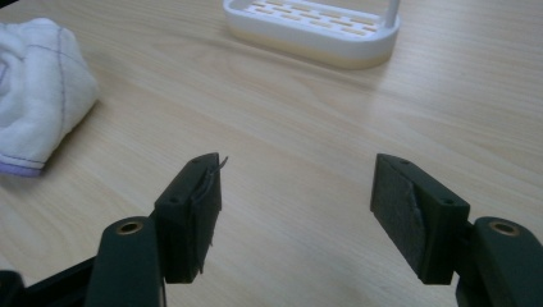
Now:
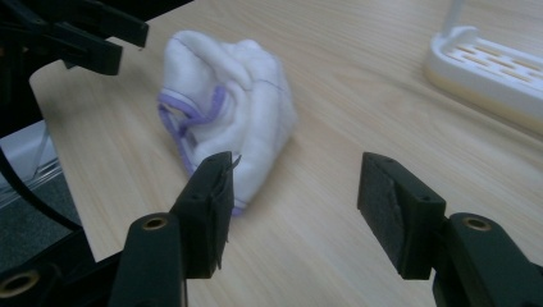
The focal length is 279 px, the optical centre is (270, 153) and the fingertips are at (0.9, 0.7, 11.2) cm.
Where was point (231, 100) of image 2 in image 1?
[6, 70]
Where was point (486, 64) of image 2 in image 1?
[270, 12]
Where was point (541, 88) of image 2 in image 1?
[307, 24]
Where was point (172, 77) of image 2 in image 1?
out of view
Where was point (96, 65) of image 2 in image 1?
out of view
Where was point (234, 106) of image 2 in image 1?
[9, 75]
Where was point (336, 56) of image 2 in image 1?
[155, 29]
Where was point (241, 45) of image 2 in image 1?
[29, 23]
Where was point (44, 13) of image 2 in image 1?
out of view
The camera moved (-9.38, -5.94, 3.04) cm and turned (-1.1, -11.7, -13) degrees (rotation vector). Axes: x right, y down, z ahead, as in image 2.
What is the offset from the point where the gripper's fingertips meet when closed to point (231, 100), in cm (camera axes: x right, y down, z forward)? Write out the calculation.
In image 1: (6, 70)
Lens distortion: small
Corrected for the turn = (6, 70) rotated by (1.1, 11.7, 13) degrees = (117, 32)
Shift in x = 117 - 231 = -114 px
Pixels from centre = 117 - 270 = -153 px
Depth = (focal length * move right - pixels from centre * move ahead) / shift = (279 * (-9.38) - (-153) * 3.04) / (-114) = (-2617.02 - (-465.12)) / (-114) = -2151.9 / (-114) = 18.9 cm
Right of the camera = (x - centre x) * depth / focal length = (231 - 270) * 18.9 / 279 = -2.6 cm
Down from the camera = (y - centre y) * depth / focal length = (100 - 153) * 18.9 / 279 = -3.6 cm
From the fingertips = (right, down, depth) - fingertips = (-2.6, -3.6, 18.9) - (0.9, 0.7, 11.2) = (-3.5, -4.3, 7.7) cm
If I closed now, would that point be between the fingertips? no
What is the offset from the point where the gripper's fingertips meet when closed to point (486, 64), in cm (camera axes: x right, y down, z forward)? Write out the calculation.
In image 1: (270, 12)
Lens distortion: small
Corrected for the turn = (270, 12) rotated by (1.1, 11.7, 13) degrees = (362, 11)
Shift in x = 362 - 486 = -124 px
Pixels from centre = 362 - 270 = 92 px
Depth = (focal length * move right - pixels from centre * move ahead) / shift = (279 * (-9.38) - 92 * 3.04) / (-124) = (-2617.02 - 279.68) / (-124) = -2896.7 / (-124) = 23.4 cm
Right of the camera = (x - centre x) * depth / focal length = (486 - 270) * 23.4 / 279 = 18.1 cm
Down from the camera = (y - centre y) * depth / focal length = (64 - 153) * 23.4 / 279 = -7.5 cm
From the fingertips = (right, down, depth) - fingertips = (18.1, -7.5, 23.4) - (0.9, 0.7, 11.2) = (17.2, -8.2, 12.2) cm
If I closed now, would that point be between the fingertips? no
